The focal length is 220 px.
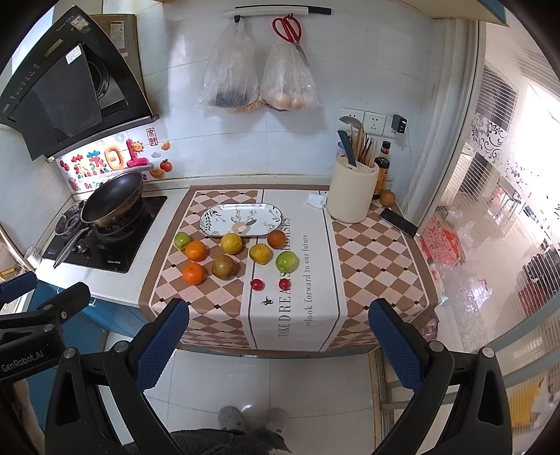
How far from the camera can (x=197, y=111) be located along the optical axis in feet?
2.13

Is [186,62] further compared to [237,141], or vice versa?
[237,141]

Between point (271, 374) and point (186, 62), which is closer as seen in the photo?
point (186, 62)

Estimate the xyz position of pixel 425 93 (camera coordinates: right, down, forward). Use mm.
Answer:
(555, -546, 536)

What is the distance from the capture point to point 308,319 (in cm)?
50.9

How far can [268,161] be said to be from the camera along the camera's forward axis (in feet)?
2.70

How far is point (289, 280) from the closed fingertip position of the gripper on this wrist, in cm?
45.5

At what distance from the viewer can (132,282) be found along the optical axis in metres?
0.55

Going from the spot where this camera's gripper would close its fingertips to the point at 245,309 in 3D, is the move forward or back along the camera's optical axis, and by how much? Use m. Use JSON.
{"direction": "forward", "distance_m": 0.389}

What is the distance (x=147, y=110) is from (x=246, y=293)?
2.263 ft

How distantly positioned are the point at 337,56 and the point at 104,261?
3.521 feet

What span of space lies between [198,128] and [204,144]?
72 mm

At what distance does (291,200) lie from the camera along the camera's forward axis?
0.82m

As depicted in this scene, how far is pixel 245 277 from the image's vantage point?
58.5 cm

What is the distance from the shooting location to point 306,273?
593 millimetres

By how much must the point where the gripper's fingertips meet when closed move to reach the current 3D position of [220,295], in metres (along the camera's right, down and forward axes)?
(-0.156, 0.116, 0.415)

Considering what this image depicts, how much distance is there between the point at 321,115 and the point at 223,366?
1328mm

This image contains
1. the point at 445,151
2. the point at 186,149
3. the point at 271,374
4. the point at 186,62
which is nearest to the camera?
the point at 186,62

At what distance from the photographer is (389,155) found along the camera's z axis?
764 mm

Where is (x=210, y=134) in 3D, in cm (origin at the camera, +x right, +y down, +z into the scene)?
(-26.1, -39.0, 72.7)

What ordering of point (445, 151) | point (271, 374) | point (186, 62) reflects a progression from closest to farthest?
1. point (186, 62)
2. point (445, 151)
3. point (271, 374)

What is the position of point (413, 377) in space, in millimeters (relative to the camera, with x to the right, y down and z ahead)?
(54, 56, 60)

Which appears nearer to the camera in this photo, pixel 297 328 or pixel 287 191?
pixel 297 328

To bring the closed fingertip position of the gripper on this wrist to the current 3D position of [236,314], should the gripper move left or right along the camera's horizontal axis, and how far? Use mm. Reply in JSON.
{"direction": "left", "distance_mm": 107}

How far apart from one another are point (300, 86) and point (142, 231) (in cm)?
73.6

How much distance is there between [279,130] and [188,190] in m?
0.46

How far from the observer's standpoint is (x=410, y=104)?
58.6 centimetres
